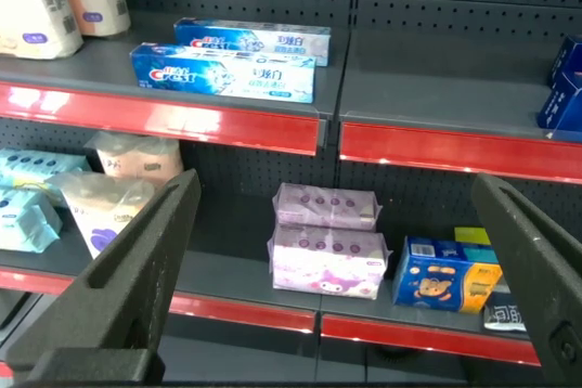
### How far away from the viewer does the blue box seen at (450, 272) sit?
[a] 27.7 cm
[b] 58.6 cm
[b]

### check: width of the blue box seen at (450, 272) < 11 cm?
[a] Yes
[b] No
[b]

